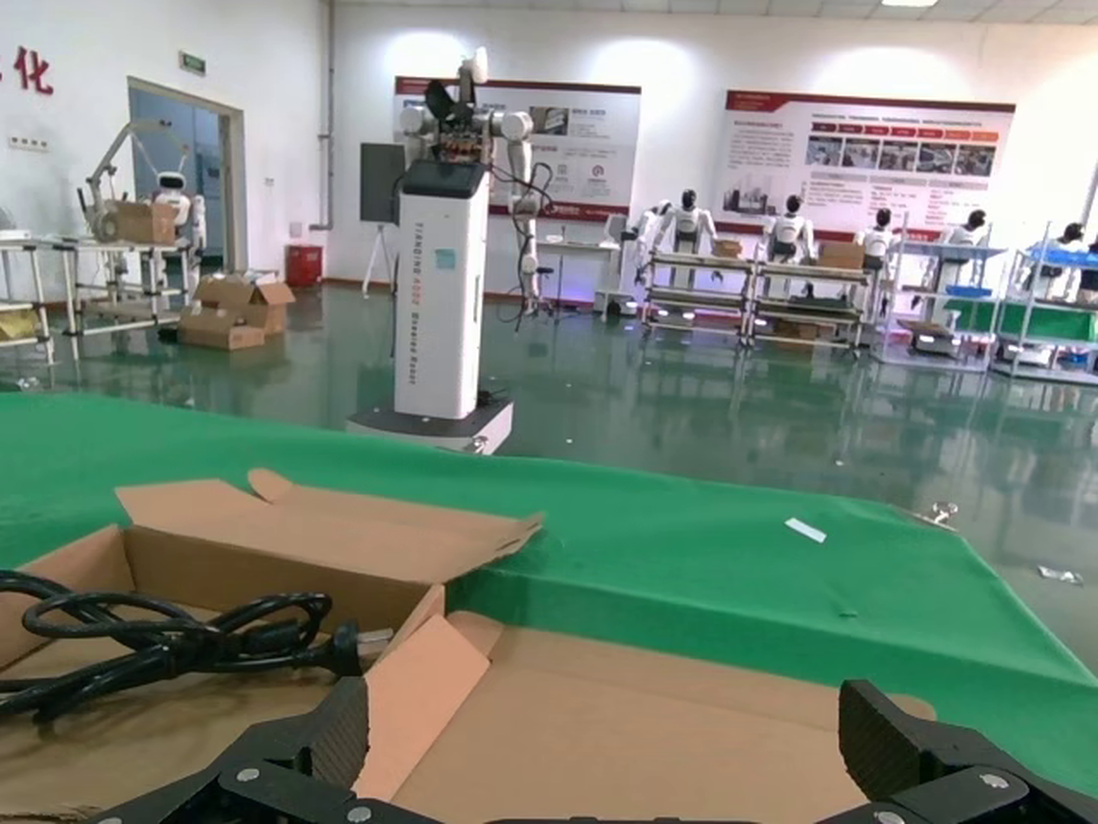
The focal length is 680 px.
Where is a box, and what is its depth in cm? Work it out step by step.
Position in the image: (836, 256)
Opposite edges: (820, 253), (864, 257)
Size in pixels = sqrt((864 - 820)^2 + (257 - 253)^2) = 44 px
Actual size ≈ 35.5 cm
Distance from the camera = focal length * actual size / size in pixels = 680 * 35.5 / 44 = 548.6 cm
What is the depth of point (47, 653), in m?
0.415
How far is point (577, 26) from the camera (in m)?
6.148
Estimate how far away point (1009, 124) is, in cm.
573.9
